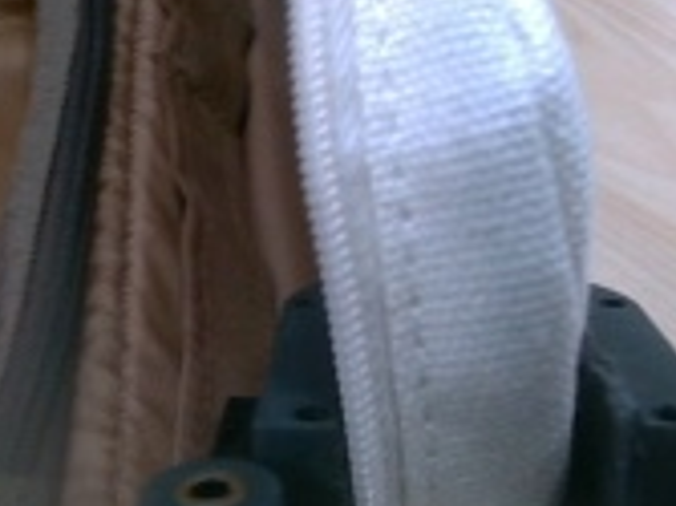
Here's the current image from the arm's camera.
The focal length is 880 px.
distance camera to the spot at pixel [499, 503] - 3 in
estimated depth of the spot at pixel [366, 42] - 3 in
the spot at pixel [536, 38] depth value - 3 in
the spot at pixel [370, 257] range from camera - 3 in
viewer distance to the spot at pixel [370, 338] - 3 in
